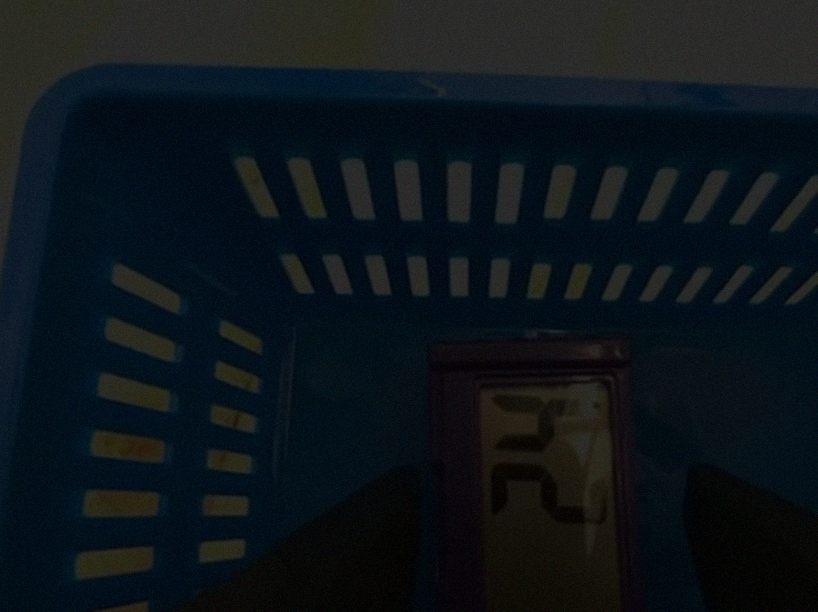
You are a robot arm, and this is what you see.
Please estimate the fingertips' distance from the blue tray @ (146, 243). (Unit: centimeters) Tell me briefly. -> The Euclidean distance from the gripper fingertips to the blue tray @ (146, 243) is 7.1 cm.
